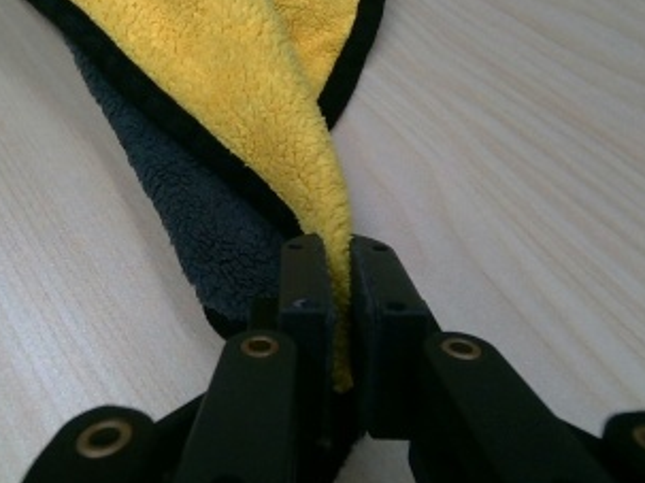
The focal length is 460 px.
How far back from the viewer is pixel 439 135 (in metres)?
0.16

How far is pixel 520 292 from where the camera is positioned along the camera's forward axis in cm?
13.7

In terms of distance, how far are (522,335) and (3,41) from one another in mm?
199

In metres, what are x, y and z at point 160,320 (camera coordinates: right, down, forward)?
(-0.044, 0.021, 0.121)

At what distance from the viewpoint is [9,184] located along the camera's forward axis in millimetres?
134

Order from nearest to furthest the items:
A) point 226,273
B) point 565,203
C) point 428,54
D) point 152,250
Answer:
point 226,273
point 152,250
point 565,203
point 428,54

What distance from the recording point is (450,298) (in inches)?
5.25

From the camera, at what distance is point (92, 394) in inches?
4.39

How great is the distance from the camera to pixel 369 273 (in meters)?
0.09

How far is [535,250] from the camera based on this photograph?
143 millimetres

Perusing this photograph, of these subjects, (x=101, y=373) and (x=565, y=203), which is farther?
(x=565, y=203)

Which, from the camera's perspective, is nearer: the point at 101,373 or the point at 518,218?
the point at 101,373

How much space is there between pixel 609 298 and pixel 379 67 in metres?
0.10

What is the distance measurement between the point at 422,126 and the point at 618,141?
0.221ft

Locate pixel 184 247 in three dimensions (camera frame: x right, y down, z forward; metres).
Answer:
(-0.035, 0.002, 0.113)

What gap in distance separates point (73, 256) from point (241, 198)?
51 mm

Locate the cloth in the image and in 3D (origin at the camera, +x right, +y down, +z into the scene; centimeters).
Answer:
[230, 90], at (-2.7, -4.4, 13.3)

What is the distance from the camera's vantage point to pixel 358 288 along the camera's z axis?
0.290 feet
